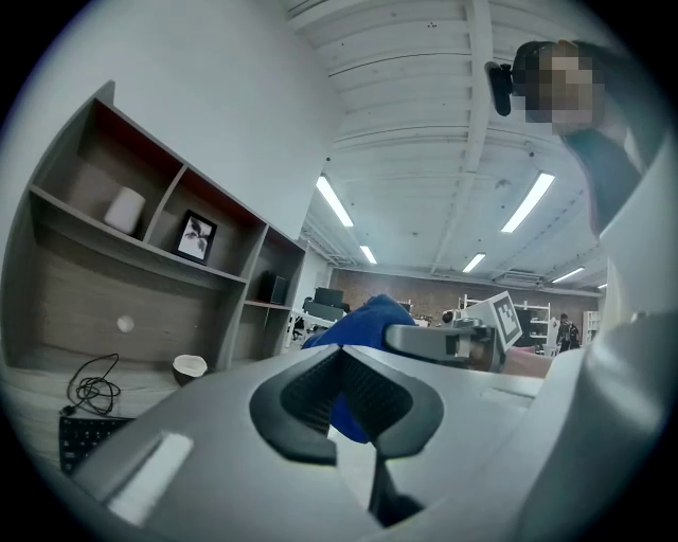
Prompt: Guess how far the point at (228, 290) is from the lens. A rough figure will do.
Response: Roughly 0.5 metres.

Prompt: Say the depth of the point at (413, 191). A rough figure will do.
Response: Roughly 2.2 metres.

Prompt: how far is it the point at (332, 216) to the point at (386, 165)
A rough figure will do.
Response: Roughly 1.8 metres.

